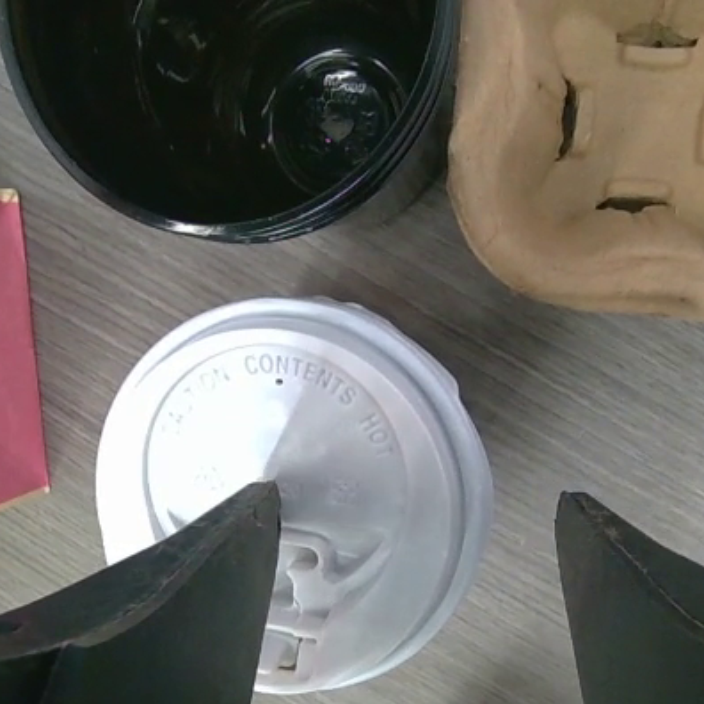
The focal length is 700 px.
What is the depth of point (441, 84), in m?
0.131
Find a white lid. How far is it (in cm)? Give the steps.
Location: (308, 395)
Edge pixels: (150, 352), (449, 615)
Size in pixels = √((449 - 150)² + (615 - 352)²) = 398 px
Real size ≈ 8.7 cm
Distance from the camera = focal length × real size / size in pixels = 700 × 8.7 / 398 = 15.3 cm
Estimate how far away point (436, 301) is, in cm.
23.5
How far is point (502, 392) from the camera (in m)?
0.237
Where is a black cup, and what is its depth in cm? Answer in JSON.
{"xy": [221, 120], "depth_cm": 19.9}
